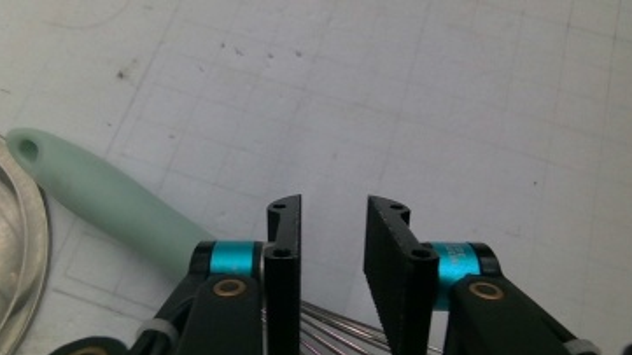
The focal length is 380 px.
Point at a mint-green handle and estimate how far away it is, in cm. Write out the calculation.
Position in the image: (83, 180)
Edge pixels: (88, 219), (120, 171)
Size in pixels = √((120 - 88)² + (219 - 171)²) = 58 px
True size ≈ 2.3 cm
Distance from the camera = focal length × true size / size in pixels = 380 × 2.3 / 58 = 15.1 cm
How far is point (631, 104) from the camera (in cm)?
18.3
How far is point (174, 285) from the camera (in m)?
0.16
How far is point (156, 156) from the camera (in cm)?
17.7
